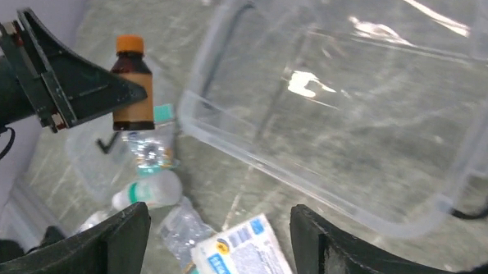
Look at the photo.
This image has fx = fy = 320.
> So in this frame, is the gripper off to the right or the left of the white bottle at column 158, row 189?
right
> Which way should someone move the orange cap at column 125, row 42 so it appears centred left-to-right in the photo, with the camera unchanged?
right
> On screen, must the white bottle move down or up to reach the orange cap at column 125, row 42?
up
